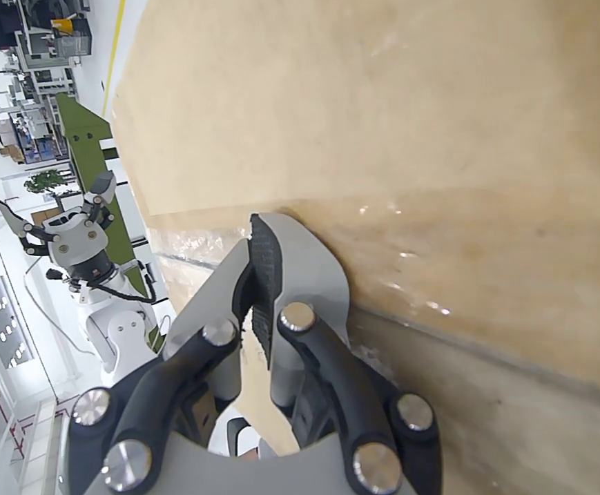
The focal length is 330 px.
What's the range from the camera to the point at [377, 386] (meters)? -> In this image, the depth of the point at [377, 386] is roughly 0.081m.
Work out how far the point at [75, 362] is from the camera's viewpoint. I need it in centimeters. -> The depth of the point at [75, 362] is 554.7cm.
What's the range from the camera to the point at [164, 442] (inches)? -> The depth of the point at [164, 442] is 2.3in.
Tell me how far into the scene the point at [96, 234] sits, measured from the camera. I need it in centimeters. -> The point at [96, 234] sits 41.5cm from the camera.
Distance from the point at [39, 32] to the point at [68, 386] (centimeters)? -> The point at [68, 386] and the point at [39, 32] sit about 565.8cm from each other.
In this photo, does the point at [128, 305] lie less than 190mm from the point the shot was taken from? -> no
